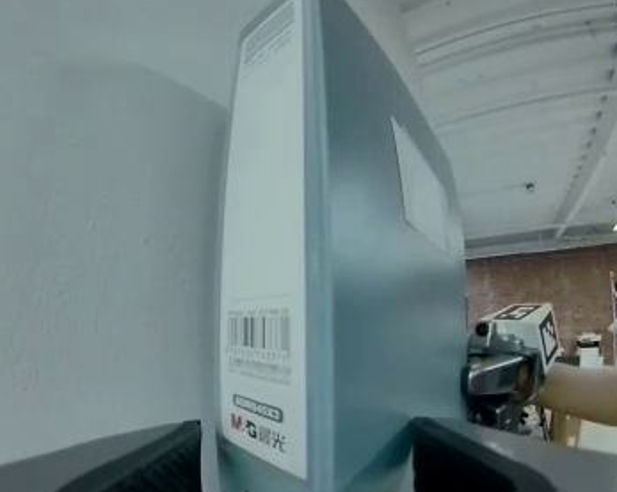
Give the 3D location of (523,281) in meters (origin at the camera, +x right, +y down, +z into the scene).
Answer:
(4.125, 0.544, 4.305)

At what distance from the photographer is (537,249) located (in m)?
4.171

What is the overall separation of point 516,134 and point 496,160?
0.452m

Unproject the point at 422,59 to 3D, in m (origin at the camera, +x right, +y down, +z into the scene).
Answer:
(0.687, -1.182, 1.475)

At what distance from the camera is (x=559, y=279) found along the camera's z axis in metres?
3.896

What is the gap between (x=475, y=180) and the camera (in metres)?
2.836

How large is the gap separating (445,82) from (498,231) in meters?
3.805

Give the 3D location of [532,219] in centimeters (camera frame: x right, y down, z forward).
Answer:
(364.0, -56.5, 368.5)

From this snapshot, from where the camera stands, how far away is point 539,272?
4167mm

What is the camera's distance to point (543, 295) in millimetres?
4007

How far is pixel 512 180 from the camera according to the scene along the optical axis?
2717mm

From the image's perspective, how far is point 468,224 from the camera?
418.4cm

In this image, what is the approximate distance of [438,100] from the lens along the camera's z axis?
1.796 m

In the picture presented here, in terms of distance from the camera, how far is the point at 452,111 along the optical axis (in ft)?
6.172
